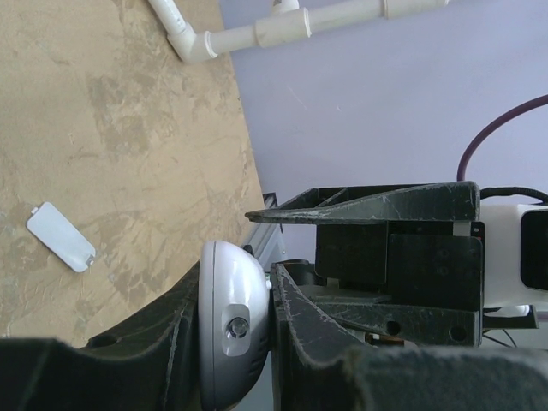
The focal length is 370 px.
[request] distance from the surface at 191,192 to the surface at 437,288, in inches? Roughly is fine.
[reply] 14
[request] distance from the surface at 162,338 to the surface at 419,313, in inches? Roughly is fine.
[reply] 6
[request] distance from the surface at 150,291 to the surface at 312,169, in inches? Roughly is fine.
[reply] 19
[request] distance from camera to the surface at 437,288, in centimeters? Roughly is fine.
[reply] 19
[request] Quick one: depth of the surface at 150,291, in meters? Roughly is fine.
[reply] 0.39
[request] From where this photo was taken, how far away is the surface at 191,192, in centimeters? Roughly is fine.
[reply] 49
